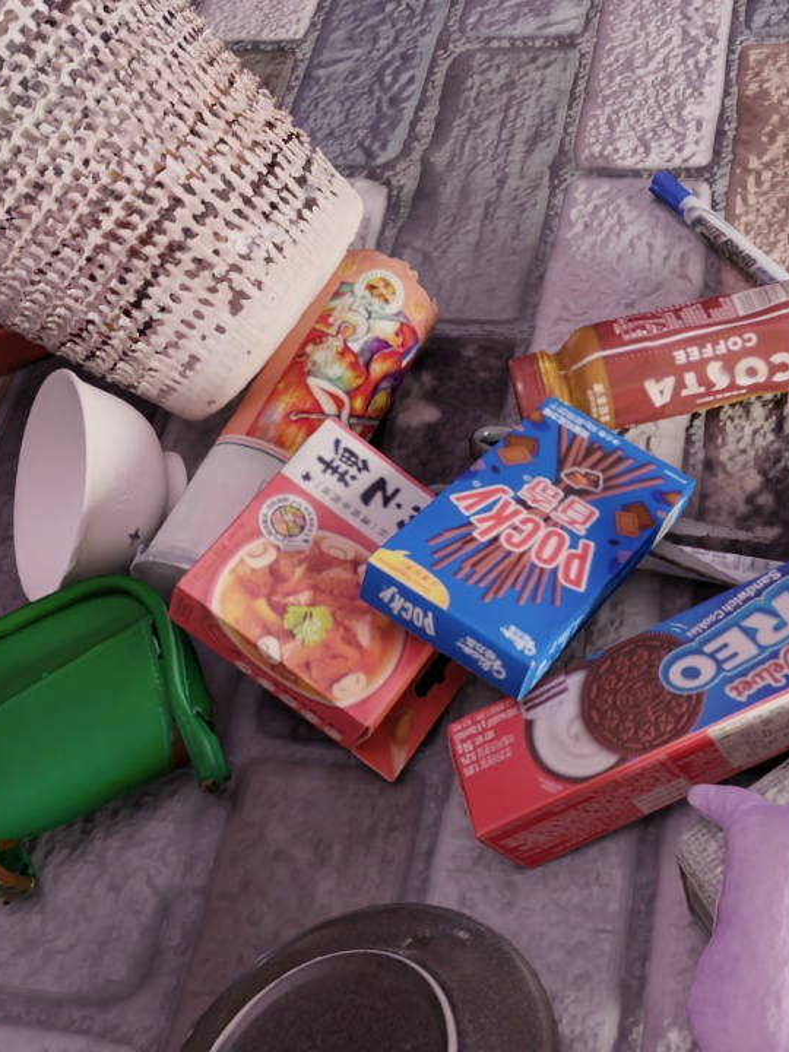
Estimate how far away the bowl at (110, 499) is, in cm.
68.3
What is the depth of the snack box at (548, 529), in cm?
60.4
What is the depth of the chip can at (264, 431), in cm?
69.4
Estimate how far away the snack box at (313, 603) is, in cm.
61.0
